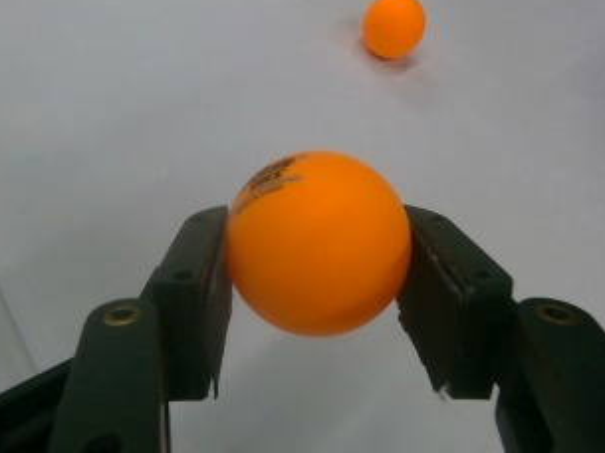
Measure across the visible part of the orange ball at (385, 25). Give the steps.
True size ≈ 3.8 cm
Opposite edges: (363, 25), (425, 25)
Apparent size = 425 − 363 = 62 px
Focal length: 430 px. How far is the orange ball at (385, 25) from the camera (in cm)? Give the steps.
Distance from the camera = focal length × true size ÷ apparent size = 430 × 3.8 ÷ 62 = 26.4 cm
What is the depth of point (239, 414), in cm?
16.5
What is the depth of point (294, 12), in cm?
29.8
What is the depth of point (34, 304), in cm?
17.0
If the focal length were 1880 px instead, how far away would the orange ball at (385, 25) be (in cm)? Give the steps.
Distance from the camera = focal length × true size ÷ apparent size = 1880 × 3.8 ÷ 62 = 115.2 cm
